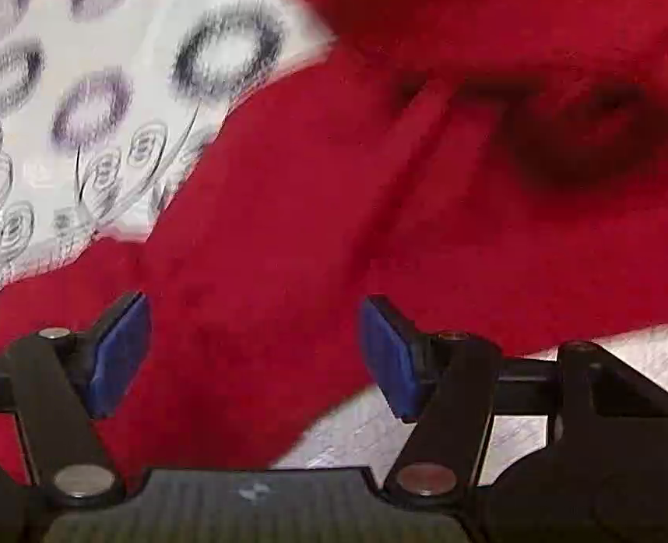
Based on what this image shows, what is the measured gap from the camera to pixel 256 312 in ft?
0.727

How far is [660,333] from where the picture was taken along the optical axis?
198mm

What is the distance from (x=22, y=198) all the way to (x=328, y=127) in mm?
184

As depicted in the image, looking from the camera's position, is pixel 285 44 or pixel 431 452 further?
pixel 285 44

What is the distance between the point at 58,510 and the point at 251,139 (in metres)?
0.220

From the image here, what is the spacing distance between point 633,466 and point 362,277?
169mm

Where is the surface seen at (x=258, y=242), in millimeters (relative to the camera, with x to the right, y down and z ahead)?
(-31, -12, 236)

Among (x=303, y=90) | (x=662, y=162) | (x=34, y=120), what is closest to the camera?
(x=662, y=162)

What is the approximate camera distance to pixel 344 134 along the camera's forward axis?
247mm

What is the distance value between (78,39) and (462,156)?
28.0 cm

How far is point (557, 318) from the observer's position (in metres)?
0.209

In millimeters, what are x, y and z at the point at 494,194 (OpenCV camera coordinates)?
(64, -29, 224)

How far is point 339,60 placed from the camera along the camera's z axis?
10.27 inches

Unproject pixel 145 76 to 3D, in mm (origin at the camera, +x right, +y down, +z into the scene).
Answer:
(-109, -113, 312)

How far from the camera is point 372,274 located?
22.8 centimetres

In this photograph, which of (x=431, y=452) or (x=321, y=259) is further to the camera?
(x=321, y=259)

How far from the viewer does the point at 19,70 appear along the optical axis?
13.73 inches

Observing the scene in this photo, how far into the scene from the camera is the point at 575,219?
219mm

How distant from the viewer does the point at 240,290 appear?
0.746ft

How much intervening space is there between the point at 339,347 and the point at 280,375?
2.4 centimetres

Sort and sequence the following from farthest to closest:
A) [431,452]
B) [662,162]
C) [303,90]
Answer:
[303,90] → [662,162] → [431,452]

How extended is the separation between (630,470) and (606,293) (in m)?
0.164
